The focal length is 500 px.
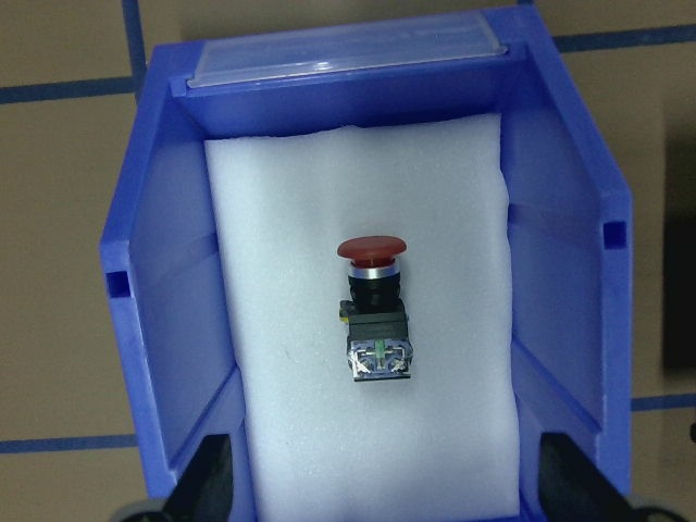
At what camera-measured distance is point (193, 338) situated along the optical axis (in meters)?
0.253

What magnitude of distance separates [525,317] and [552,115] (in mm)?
113

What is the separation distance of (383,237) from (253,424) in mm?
146

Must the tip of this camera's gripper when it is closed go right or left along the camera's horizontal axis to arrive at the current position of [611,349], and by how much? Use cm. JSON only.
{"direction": "right", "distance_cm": 8.9}

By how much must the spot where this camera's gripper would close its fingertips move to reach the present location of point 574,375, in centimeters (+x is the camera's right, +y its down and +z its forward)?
(8.7, -0.7, 6.5)

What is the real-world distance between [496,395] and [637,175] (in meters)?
0.166

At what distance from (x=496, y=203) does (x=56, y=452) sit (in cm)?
34.8

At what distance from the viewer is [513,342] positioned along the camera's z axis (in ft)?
0.994

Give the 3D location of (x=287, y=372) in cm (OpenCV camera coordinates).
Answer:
(-3.9, 6.8, 31.4)

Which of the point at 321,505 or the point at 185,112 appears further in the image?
the point at 321,505

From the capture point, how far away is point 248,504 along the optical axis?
1.037 ft

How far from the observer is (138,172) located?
0.214 meters

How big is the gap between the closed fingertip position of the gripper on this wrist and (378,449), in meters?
0.172

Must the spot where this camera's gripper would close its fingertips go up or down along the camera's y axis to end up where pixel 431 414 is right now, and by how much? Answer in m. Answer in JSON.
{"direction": "down", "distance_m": 0.038}

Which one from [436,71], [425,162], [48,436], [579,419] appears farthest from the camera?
[48,436]

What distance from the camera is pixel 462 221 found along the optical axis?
11.58 inches

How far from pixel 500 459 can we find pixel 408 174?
18.8cm

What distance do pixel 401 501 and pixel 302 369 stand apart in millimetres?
109

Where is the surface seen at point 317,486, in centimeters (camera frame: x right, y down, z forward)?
(-2.2, 14.4, 32.6)

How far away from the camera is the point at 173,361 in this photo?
0.747 ft

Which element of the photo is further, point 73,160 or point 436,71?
point 73,160

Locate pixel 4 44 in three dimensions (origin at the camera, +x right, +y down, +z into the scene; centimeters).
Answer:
(-21.5, -13.6, 31.1)

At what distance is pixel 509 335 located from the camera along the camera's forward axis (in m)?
0.306

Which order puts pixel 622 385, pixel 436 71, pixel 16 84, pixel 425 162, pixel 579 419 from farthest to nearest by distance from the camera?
pixel 16 84 > pixel 425 162 > pixel 436 71 > pixel 579 419 > pixel 622 385

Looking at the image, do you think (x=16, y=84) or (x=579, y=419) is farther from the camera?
(x=16, y=84)

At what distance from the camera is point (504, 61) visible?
0.245m

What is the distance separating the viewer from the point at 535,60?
23.4 cm
